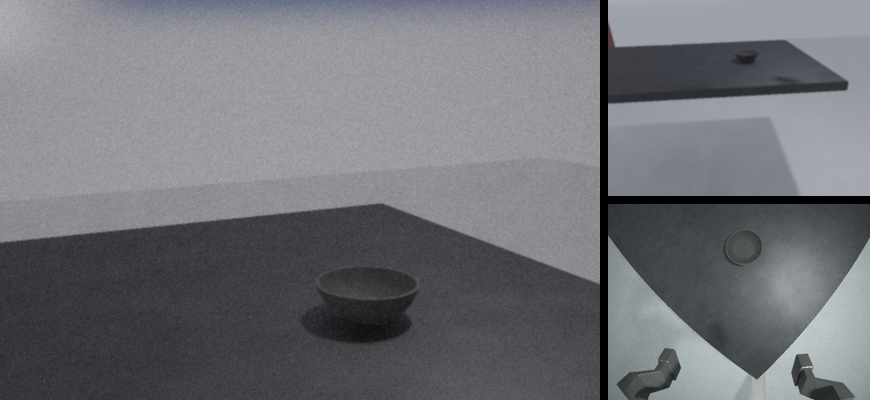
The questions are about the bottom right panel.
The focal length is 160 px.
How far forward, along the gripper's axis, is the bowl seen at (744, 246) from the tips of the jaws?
Close to 34.0 cm.
